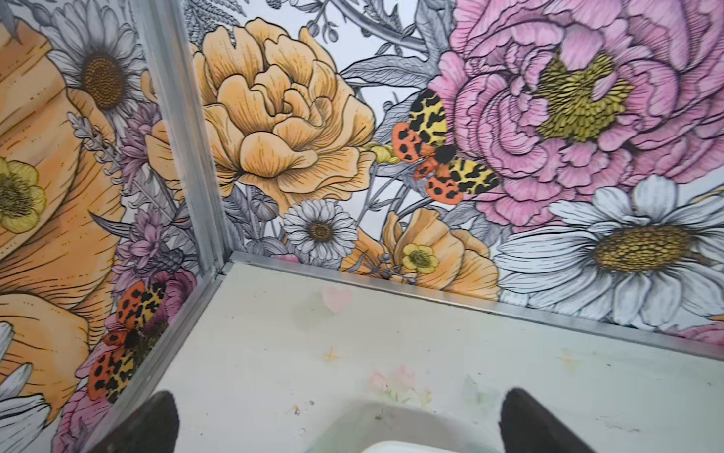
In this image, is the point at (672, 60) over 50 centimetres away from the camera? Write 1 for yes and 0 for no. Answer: 0
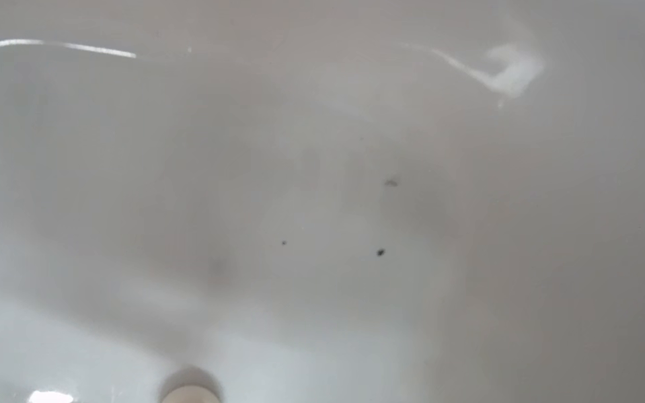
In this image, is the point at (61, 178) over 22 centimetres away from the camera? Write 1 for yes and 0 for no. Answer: 0
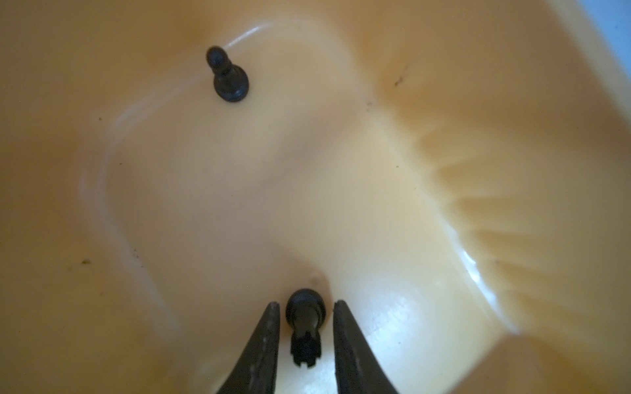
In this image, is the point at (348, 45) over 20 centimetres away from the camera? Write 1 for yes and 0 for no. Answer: 0
